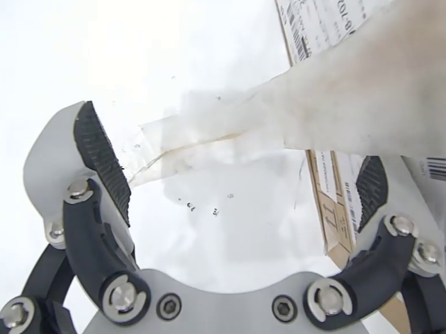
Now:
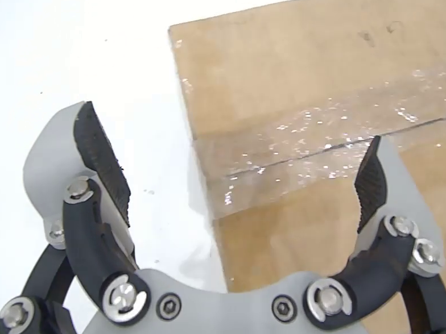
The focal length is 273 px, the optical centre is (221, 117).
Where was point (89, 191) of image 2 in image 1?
on the gripper
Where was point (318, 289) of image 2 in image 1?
on the gripper
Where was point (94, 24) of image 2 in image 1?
out of view
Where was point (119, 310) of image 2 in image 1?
on the gripper
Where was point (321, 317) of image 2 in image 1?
on the gripper
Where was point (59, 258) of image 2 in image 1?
on the gripper
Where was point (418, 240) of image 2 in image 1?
on the gripper
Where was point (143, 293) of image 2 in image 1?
on the gripper
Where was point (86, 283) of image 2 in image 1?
on the gripper
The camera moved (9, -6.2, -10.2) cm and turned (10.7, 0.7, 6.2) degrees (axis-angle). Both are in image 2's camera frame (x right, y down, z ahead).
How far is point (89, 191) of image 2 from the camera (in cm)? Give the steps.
In image 1: it moves with the camera, so can't triangulate
Estimated depth ≈ 8.0 cm
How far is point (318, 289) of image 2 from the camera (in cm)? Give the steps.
In image 1: it moves with the camera, so can't triangulate
Estimated depth ≈ 6.0 cm
